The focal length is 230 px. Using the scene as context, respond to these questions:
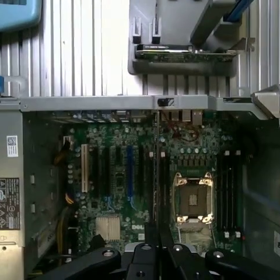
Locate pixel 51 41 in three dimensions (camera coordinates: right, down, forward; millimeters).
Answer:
(-170, -189, 440)

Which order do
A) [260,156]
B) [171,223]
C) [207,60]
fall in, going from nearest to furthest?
1. [260,156]
2. [207,60]
3. [171,223]

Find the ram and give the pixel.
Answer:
[157,175]

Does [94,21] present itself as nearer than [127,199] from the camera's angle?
No

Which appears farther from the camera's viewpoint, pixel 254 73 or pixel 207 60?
pixel 254 73

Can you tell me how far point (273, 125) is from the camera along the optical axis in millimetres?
313

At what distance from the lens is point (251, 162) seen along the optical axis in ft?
1.303

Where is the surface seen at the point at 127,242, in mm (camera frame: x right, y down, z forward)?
(-24, 192, 424)

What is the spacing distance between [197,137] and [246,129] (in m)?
0.086

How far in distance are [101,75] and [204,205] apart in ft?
1.028

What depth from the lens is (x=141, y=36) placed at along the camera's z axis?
43.3 centimetres

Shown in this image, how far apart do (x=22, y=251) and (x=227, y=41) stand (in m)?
0.480

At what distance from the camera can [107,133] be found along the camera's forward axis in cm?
42.4

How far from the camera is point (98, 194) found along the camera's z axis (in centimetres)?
42.1

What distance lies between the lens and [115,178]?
42.5 centimetres

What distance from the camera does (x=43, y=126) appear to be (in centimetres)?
33.8

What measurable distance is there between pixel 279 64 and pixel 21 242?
20.79 inches

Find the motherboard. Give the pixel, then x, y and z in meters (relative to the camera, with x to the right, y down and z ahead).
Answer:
(120, 175), at (-0.035, 0.065, 0.425)

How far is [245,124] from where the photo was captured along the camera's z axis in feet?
1.342

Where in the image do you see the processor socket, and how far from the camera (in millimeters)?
(193,202), 424 millimeters
